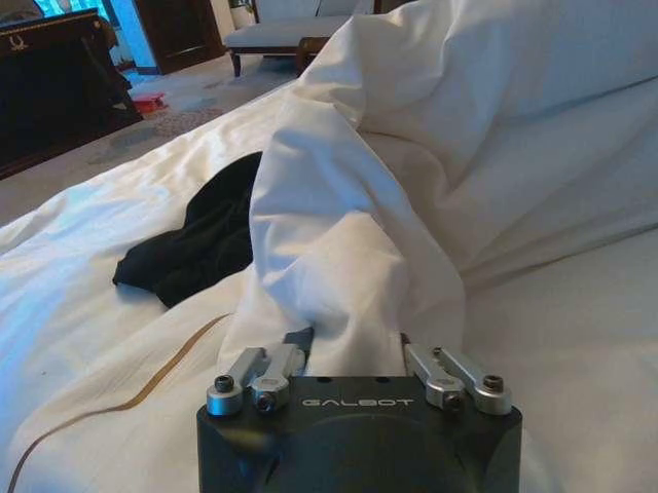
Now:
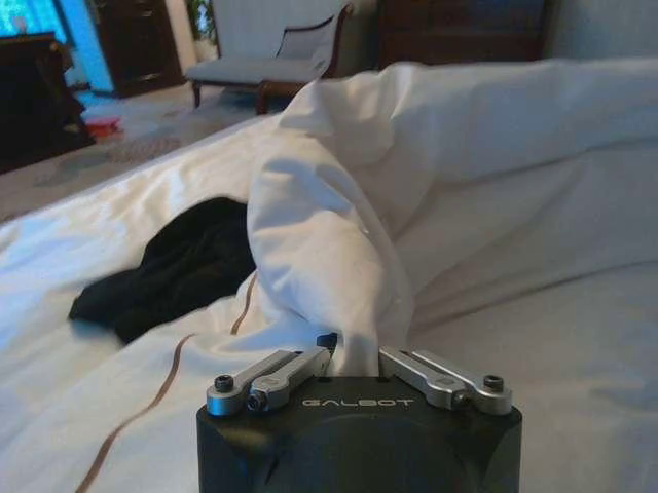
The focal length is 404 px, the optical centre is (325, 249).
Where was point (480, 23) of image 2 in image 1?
out of view
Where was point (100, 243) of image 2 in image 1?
[143, 207]
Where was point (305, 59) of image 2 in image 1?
[346, 13]
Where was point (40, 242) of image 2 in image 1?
[87, 209]
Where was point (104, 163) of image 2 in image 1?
[151, 138]
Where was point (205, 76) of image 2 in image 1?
[243, 43]
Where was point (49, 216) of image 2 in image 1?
[95, 183]
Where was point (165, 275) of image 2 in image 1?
[207, 235]
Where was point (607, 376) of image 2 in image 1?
out of view
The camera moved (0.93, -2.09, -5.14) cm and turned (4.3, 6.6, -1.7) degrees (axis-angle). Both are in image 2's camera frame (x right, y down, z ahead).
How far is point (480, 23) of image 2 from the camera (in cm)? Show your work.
Same point in image 1: out of view, so can't triangulate
Estimated depth ≈ 261.9 cm
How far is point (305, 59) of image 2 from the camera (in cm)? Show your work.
Same point in image 1: (346, 13)
Lens distortion: small
Corrected for the turn = (346, 13) rotated by (-4.3, -6.6, 1.7) degrees = (306, 52)
Parallax in y = 52 − 59 = -7 px, too small to triangulate
Estimated depth ≈ 374.4 cm
